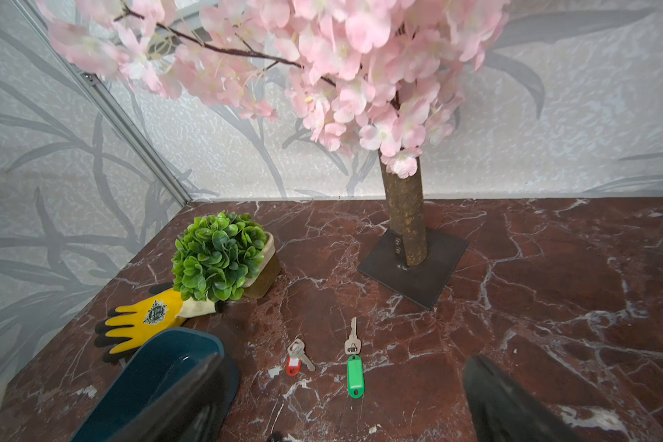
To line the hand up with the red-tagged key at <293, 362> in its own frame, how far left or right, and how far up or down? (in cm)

left by 7.9 cm; down by 24.8 cm

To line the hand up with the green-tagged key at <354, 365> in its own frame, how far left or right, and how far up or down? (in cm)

right by 1.1 cm; down by 23.0 cm

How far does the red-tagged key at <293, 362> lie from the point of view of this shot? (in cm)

36.6 cm

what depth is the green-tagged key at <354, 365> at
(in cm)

34.2 cm

